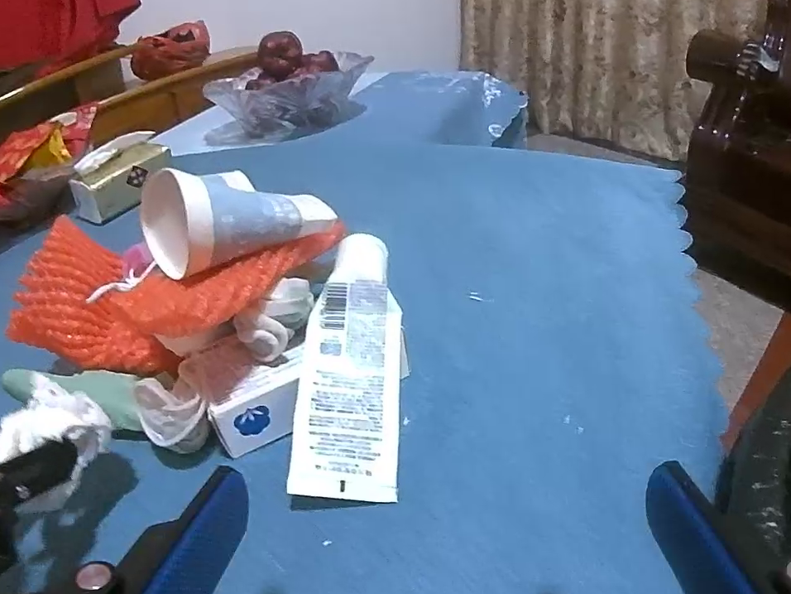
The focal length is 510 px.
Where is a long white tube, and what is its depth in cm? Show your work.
Pixel: (352, 389)
Endpoints: (302, 363), (401, 371)
Span in pixels = √((401 − 302)² + (371 − 363)²) = 99 px
Real span ≈ 4.6 cm
Depth = focal length × real span ÷ span in pixels = 510 × 4.6 ÷ 99 = 23.7 cm
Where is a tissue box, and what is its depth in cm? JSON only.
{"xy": [112, 186], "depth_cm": 47.4}
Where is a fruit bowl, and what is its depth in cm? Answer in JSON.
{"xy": [286, 95], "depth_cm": 61.2}
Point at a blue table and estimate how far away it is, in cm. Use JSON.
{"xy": [530, 273], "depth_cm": 33.9}
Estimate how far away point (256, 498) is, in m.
0.20
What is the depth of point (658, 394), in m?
0.24
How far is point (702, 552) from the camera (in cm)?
7.9
